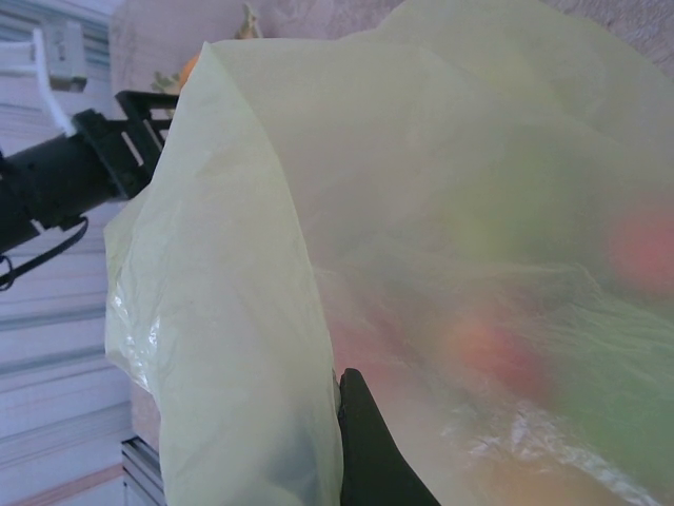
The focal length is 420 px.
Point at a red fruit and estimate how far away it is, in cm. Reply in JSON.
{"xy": [642, 237], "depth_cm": 18.9}
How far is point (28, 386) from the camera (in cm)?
66.4
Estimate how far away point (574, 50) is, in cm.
20.5
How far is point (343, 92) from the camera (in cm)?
29.1
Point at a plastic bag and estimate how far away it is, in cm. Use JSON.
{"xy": [450, 171], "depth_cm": 26.0}
